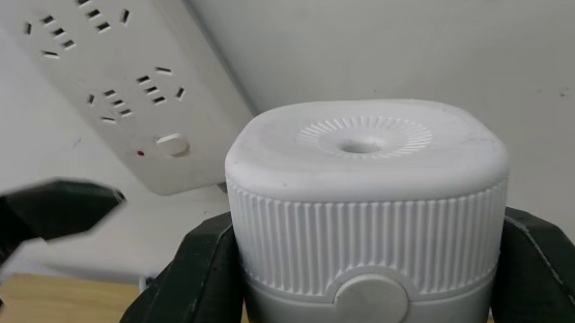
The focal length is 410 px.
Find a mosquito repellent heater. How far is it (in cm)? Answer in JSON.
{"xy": [366, 239], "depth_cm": 6.8}
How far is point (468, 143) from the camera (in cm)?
7.7
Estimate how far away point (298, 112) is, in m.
0.110
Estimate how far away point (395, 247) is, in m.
0.068
